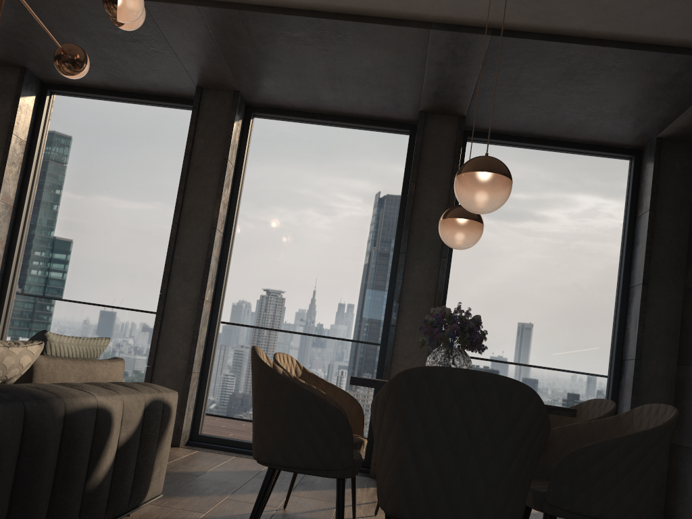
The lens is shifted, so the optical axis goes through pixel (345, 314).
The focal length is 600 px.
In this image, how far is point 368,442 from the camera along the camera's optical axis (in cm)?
494

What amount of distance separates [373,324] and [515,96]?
2099mm

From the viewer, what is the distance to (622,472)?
2073 mm

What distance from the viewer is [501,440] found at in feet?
5.26

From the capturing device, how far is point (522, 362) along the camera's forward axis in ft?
16.3

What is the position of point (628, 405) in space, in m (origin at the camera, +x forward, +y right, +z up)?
(4.64, 2.19, -0.71)

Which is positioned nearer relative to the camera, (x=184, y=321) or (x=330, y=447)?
(x=330, y=447)

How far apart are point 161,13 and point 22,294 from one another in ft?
9.07

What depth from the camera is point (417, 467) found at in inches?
64.7

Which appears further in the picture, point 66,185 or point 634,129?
point 66,185

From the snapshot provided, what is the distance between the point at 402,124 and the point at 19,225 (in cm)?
352

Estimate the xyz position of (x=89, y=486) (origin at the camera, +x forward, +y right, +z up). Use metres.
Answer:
(2.07, -0.89, -0.60)

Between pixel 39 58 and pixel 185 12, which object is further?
pixel 39 58

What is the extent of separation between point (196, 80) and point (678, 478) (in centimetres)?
489

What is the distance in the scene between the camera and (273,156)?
5.29 m

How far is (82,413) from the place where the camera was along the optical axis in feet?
6.41

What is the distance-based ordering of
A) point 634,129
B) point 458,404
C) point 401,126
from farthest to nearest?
point 401,126 > point 634,129 > point 458,404

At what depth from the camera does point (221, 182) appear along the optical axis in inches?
196

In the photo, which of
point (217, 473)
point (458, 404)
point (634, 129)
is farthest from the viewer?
point (634, 129)

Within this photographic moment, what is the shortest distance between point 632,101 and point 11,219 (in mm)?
5168

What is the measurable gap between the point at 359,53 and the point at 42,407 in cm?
338

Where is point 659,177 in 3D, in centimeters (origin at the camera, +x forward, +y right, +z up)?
(480, 252, 110)

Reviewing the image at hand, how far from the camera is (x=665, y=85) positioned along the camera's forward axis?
4043 millimetres
